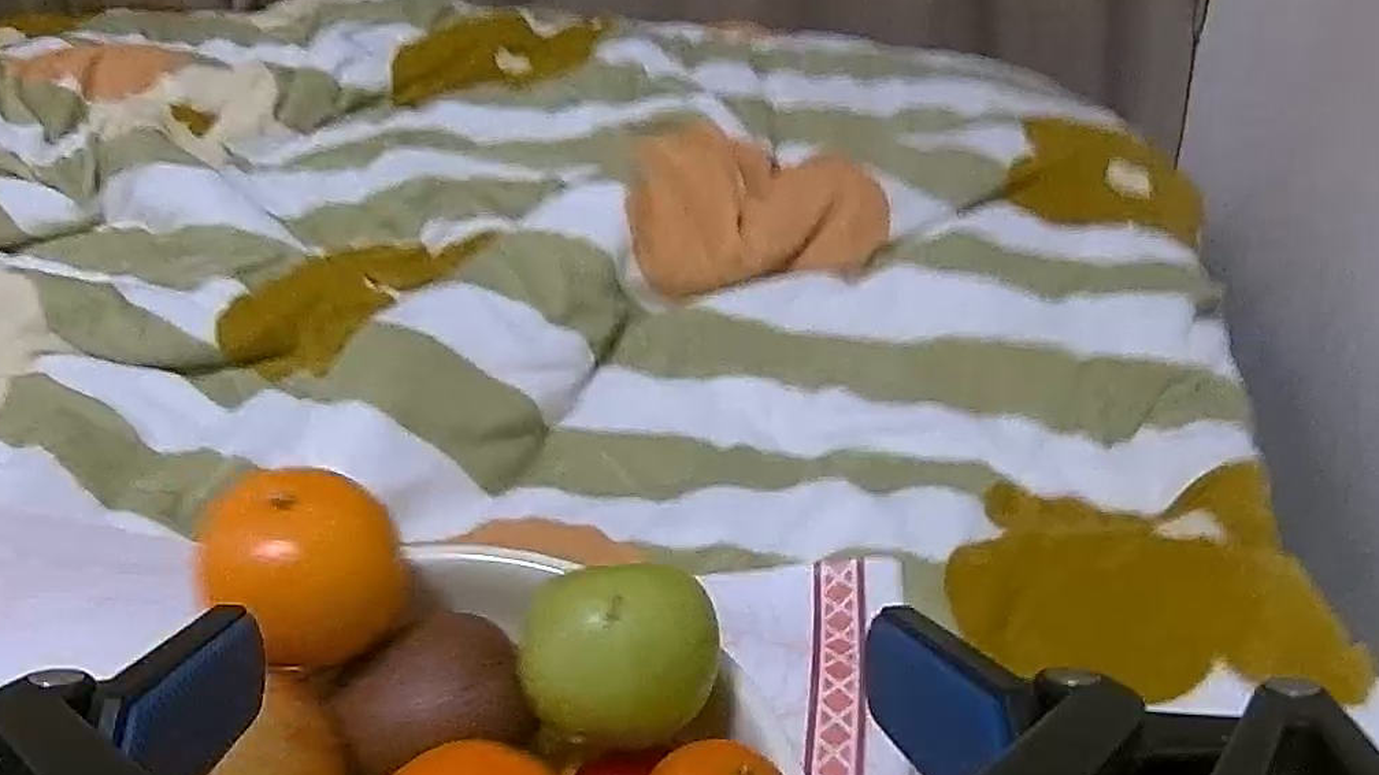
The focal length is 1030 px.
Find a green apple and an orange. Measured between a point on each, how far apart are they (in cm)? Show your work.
Green apple: pixel (614, 644), depth ≈ 24.7 cm
Orange: pixel (295, 545), depth ≈ 26.1 cm
Gap in the image plane ≈ 8.6 cm
Depth gap = 26.1 - 24.7 = 1.4 cm
Distance = √(gap in the image plane² + depth gap²) = √(8.6² + 1.4²) = 8.7 cm
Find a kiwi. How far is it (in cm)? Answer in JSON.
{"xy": [440, 681], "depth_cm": 26.3}
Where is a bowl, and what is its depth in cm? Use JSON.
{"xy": [485, 582], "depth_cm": 30.6}
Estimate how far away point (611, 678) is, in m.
0.246
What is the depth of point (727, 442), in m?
0.662
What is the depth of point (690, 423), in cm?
68.0
